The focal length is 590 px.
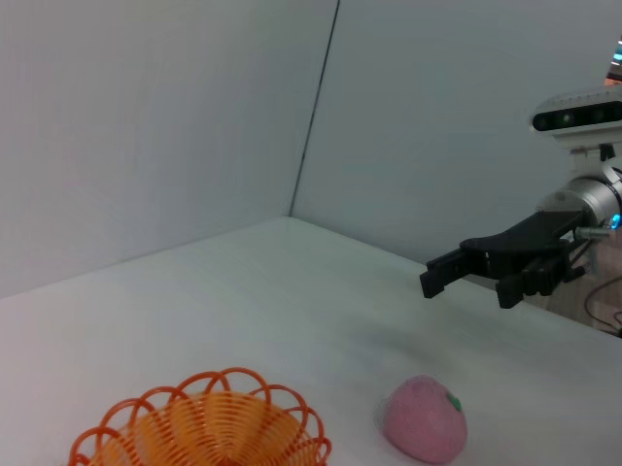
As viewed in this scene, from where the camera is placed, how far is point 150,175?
634 millimetres

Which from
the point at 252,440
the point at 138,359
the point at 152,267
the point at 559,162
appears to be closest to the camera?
the point at 252,440

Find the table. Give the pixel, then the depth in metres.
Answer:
(292,272), 0.734 metres

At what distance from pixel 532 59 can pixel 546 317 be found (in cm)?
34.4

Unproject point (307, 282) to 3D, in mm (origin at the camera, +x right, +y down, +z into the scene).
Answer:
(4, 56, 715)

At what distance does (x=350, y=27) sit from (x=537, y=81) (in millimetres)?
278

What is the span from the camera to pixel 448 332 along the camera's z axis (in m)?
0.670

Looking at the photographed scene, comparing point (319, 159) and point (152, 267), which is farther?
point (319, 159)

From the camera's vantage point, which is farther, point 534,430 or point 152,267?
point 152,267

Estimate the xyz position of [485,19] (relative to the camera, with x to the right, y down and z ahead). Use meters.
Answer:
(0.244, -0.292, 0.806)

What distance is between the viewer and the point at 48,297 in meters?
0.538

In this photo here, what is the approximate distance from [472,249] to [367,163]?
45.4 centimetres

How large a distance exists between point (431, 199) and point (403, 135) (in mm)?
104

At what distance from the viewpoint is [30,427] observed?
37.8 centimetres

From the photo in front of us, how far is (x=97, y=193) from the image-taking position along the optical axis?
22.64 inches

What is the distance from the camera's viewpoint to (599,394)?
24.05 inches

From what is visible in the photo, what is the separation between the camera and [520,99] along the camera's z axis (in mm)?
809

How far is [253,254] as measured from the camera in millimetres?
759
